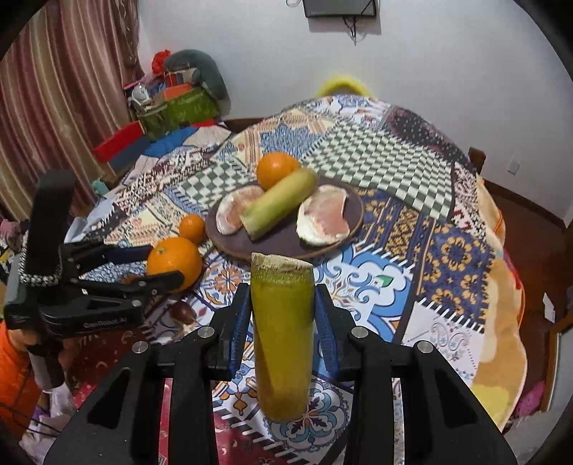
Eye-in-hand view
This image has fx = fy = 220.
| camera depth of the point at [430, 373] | 51 mm |
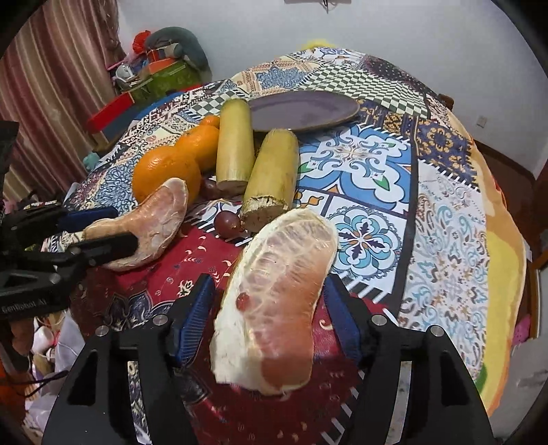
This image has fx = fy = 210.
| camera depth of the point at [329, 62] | 409 mm |
